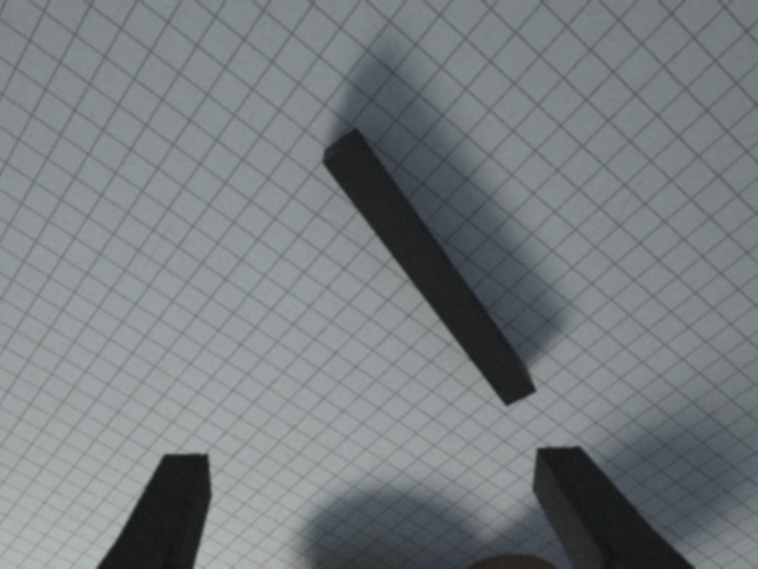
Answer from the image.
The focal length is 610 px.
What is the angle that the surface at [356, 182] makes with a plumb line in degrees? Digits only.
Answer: 90
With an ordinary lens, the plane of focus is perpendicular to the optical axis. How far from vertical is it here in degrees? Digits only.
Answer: 61
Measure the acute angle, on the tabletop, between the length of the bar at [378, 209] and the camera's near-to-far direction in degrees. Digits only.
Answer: 31
